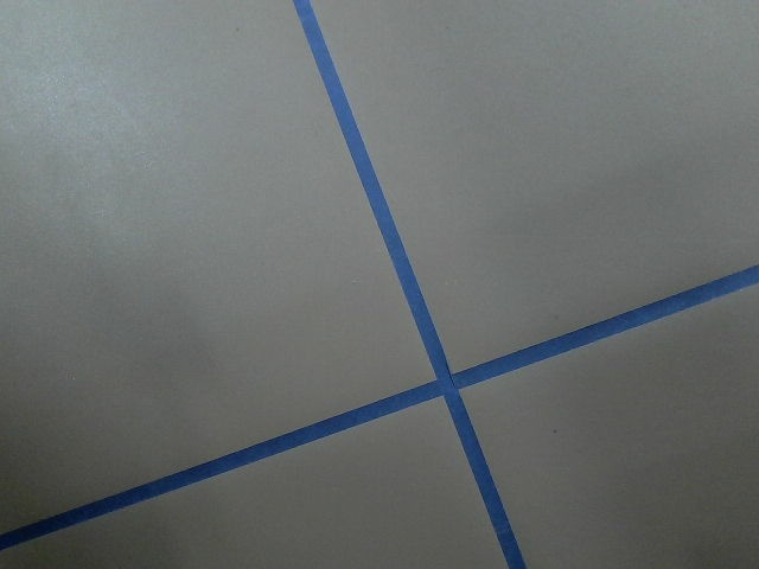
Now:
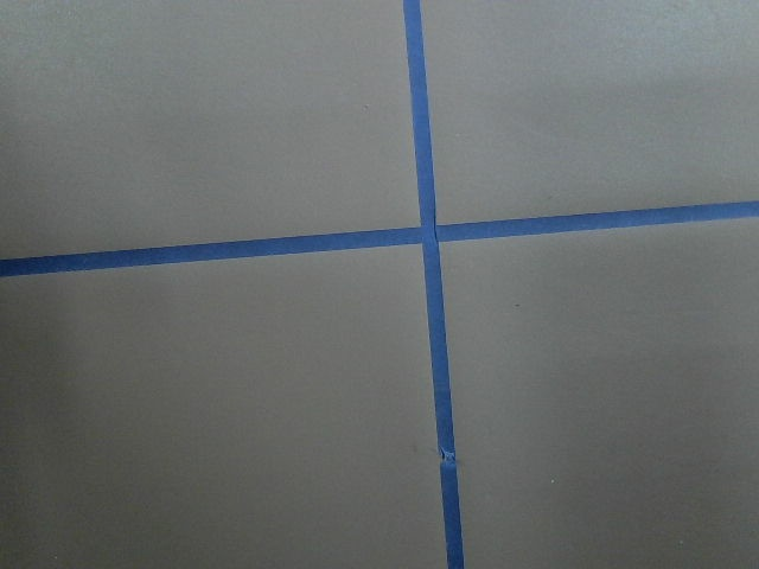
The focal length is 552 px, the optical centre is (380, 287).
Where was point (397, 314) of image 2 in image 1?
[439, 470]
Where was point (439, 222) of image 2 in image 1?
[453, 370]
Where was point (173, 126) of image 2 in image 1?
[189, 349]
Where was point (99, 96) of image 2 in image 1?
[120, 341]
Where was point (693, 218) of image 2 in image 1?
[714, 296]
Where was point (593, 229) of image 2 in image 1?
[610, 336]
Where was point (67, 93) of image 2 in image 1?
[93, 346]
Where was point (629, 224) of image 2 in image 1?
[646, 321]
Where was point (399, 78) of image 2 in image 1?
[376, 246]
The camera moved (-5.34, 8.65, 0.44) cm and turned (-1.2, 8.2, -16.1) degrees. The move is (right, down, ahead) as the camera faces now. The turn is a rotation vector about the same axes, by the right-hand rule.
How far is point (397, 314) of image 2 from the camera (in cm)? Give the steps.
Same point in image 1: (439, 470)
Lens distortion: small
With the camera's turn undone = (439, 470) rotated by (1.2, -8.2, 16.1) degrees = (310, 456)
Parallax in y = 456 - 314 = 142 px
Pixels from centre = 456 - 287 = 169 px
Depth = (focal length * move down - pixels from centre * move ahead) / parallax = (552 * 8.65 - 169 * 0.44) / 142 = (4774.8 - 74.36) / 142 = 4700.44 / 142 = 33.1 cm
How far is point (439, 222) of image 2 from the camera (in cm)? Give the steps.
Same point in image 1: (453, 370)
Lens distortion: small
With the camera's turn undone = (453, 370) rotated by (1.2, -8.2, 16.1) degrees = (351, 364)
Parallax in y = 364 - 222 = 142 px
Pixels from centre = 364 - 287 = 77 px
Depth = (focal length * move down - pixels from centre * move ahead) / parallax = (552 * 8.65 - 77 * 0.44) / 142 = (4774.8 - 33.88) / 142 = 4740.92 / 142 = 33.4 cm
